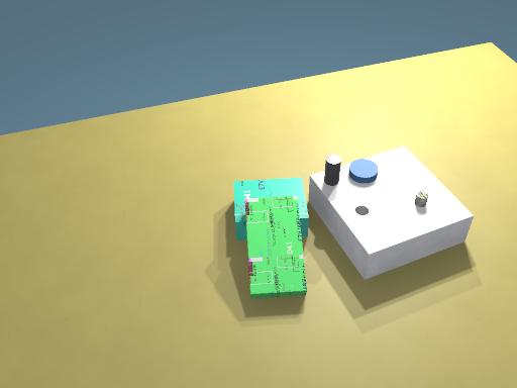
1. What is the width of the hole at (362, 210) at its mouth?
About 1.8 cm
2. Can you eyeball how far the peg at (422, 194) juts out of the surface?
About 1.6 cm
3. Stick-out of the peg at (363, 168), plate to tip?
About 1.1 cm
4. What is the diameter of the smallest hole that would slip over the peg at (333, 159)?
About 2.1 cm
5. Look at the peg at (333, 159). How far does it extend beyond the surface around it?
About 4.0 cm
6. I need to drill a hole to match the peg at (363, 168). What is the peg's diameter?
About 4.0 cm
